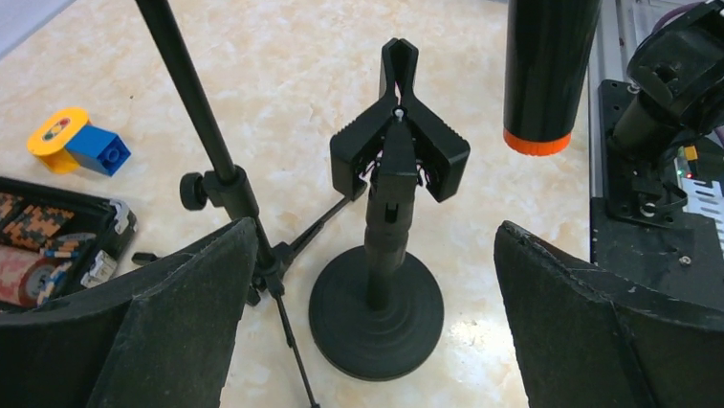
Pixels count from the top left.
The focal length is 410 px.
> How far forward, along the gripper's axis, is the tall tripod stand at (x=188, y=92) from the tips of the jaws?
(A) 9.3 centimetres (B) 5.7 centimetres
B
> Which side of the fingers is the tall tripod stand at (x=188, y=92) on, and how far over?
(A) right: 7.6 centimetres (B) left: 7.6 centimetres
B
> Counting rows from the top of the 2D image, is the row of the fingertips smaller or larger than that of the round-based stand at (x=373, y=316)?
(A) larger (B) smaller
B
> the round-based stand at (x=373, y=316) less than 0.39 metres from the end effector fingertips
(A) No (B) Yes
B
